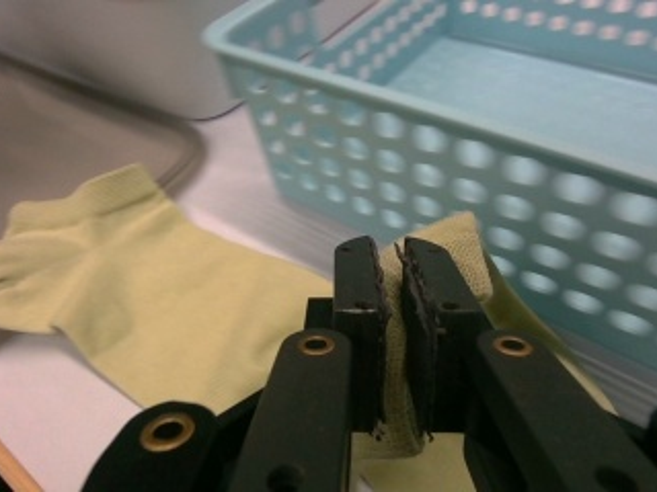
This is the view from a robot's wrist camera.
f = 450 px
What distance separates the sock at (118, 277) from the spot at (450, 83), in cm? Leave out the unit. 21.9
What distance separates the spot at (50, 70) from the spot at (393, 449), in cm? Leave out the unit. 38.1
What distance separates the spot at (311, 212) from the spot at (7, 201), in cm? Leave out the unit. 17.2
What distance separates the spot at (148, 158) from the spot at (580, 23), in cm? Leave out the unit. 26.9
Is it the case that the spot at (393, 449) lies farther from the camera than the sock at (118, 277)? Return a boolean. false
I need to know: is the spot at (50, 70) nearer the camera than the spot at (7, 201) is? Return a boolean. false
